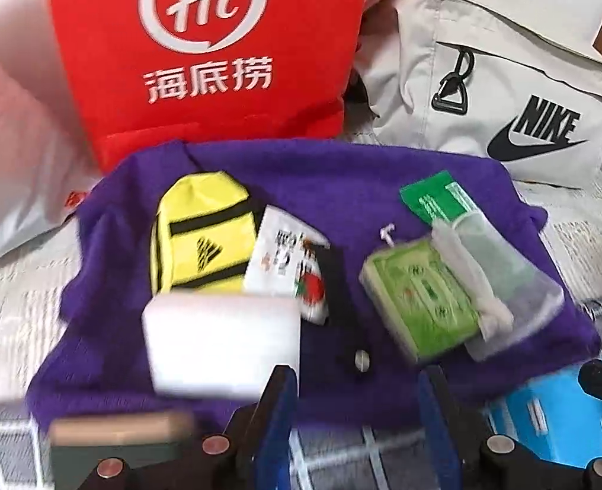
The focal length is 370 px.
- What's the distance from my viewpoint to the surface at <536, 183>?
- That's 351 mm.
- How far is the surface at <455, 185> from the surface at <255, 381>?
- About 238 mm, straight-line.
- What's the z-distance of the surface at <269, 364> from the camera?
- Maybe 173 mm.
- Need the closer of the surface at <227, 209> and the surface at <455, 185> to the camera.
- The closer one is the surface at <227, 209>.
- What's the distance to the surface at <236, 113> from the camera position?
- Roughly 278 mm.
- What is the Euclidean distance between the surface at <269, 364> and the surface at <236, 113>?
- I'd say 198 mm.
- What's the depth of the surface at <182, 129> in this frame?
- 280 mm, roughly.
